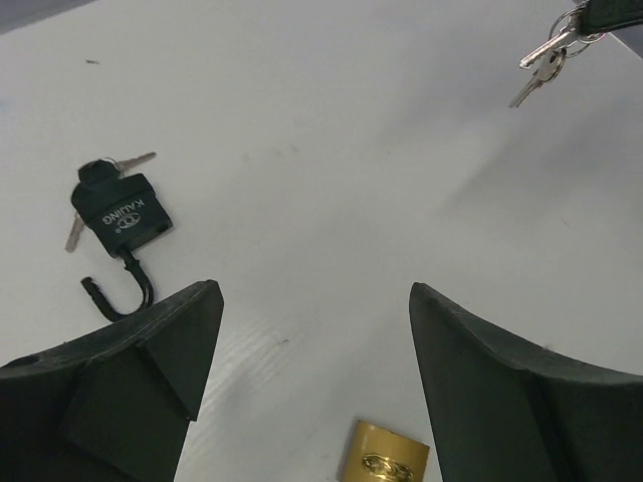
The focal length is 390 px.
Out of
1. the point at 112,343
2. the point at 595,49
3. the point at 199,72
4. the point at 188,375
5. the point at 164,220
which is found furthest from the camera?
the point at 595,49

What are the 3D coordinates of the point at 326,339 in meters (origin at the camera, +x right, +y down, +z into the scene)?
(0.000, 0.076, 0.317)

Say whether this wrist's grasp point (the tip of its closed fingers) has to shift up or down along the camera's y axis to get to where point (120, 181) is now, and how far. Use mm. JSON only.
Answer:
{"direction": "up", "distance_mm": 66}

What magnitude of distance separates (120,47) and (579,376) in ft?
1.509

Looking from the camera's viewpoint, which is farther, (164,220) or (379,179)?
(379,179)

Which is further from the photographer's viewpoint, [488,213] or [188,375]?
[488,213]

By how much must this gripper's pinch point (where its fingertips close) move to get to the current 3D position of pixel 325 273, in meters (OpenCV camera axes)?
(0.004, 0.008, 0.187)

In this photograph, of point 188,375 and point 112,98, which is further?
point 112,98

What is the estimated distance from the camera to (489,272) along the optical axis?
362 mm

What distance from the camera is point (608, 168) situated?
1.427 feet

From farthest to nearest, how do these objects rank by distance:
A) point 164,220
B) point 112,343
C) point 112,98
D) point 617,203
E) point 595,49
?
point 595,49
point 617,203
point 112,98
point 164,220
point 112,343

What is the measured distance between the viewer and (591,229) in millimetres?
400

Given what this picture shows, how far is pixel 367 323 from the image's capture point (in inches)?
12.85

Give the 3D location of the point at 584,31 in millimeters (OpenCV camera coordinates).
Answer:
(125, -103, 189)

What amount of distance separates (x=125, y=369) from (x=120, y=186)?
0.870ft

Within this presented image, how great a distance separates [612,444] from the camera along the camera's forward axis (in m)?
0.047

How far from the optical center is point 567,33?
19.2 cm

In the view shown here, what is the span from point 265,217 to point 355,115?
0.147 meters

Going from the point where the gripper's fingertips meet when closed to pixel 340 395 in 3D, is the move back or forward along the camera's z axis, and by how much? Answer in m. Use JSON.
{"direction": "forward", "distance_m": 0.153}

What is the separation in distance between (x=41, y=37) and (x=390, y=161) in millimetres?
357

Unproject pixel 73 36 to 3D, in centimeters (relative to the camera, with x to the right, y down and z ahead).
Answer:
(-24.7, -20.4, 38.1)

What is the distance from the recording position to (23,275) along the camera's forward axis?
0.975 ft

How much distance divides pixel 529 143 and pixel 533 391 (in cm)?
43.9

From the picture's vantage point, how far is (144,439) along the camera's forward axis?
0.089m

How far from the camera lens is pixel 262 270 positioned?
1.079 feet

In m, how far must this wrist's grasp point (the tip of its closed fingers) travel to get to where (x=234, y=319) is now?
0.180

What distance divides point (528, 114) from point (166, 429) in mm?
480
